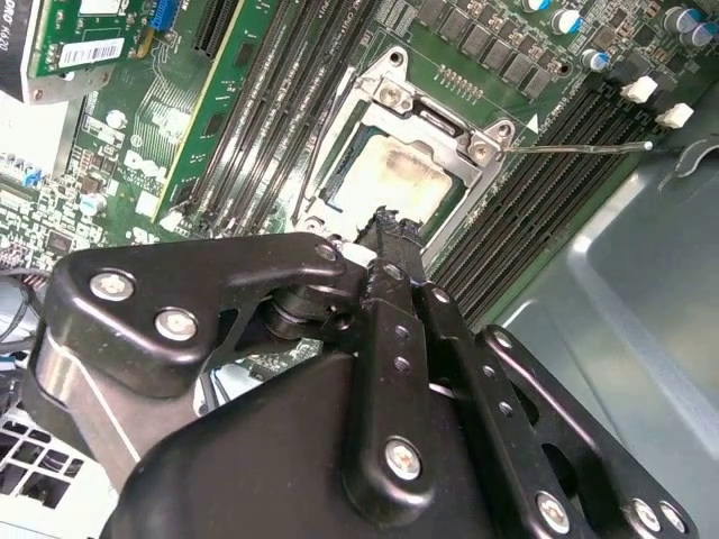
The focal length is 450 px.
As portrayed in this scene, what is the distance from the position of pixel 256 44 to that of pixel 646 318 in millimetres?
181

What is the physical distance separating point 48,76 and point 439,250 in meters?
0.168

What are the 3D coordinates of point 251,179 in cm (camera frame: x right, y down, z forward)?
(-4.9, -4.1, 20.5)

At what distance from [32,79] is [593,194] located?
219mm

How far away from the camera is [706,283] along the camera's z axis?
15.2 centimetres

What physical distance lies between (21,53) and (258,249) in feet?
0.286

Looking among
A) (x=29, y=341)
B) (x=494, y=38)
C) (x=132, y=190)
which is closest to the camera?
(x=494, y=38)

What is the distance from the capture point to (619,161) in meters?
0.197

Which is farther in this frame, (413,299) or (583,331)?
(583,331)

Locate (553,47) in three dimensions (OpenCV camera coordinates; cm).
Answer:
(7.8, -8.8, 17.7)

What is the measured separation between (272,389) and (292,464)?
14 millimetres

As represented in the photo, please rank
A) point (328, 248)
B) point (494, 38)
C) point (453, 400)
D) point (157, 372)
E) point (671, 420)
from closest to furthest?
point (157, 372) → point (453, 400) → point (328, 248) → point (671, 420) → point (494, 38)

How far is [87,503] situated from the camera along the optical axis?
0.746 feet

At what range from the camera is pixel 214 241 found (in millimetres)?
91

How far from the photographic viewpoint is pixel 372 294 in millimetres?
108

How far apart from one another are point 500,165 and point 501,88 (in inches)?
1.31

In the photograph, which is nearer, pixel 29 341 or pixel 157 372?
pixel 157 372

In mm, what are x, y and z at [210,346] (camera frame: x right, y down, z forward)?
(-23, 13, 71)

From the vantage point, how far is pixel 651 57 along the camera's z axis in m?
0.178

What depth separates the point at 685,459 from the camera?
13.1 centimetres

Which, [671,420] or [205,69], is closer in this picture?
[671,420]

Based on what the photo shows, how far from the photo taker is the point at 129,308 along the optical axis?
0.221 ft

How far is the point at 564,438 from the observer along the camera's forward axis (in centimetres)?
9.7
